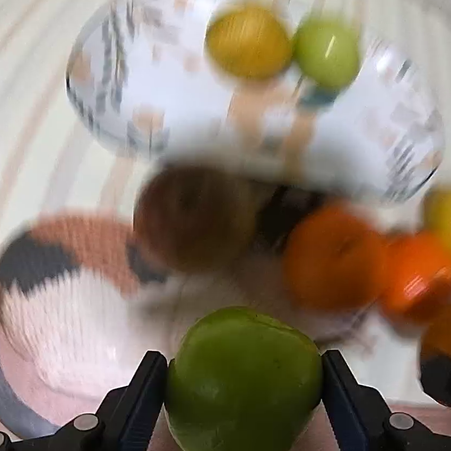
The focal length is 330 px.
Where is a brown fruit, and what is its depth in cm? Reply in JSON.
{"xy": [194, 216], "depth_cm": 14.7}
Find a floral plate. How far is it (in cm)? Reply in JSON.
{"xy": [146, 85], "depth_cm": 19.7}
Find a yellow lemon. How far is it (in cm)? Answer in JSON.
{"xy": [249, 42], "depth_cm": 16.5}
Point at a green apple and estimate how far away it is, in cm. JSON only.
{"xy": [245, 377], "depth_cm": 9.8}
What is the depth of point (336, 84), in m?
0.20
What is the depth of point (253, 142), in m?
0.21
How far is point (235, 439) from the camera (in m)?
0.10
